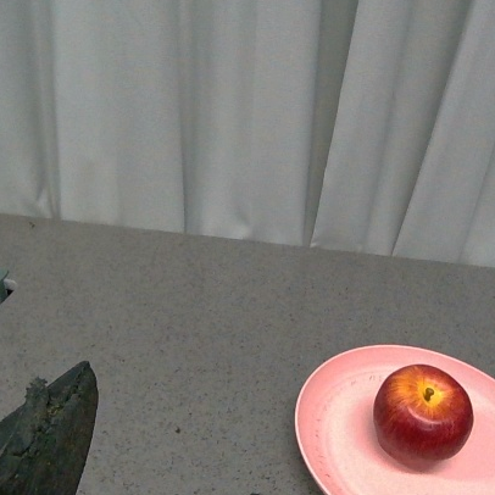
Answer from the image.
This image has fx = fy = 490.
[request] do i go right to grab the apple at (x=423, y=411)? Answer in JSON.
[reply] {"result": true}
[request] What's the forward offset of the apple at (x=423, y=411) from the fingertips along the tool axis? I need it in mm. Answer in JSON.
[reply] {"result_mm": 209}
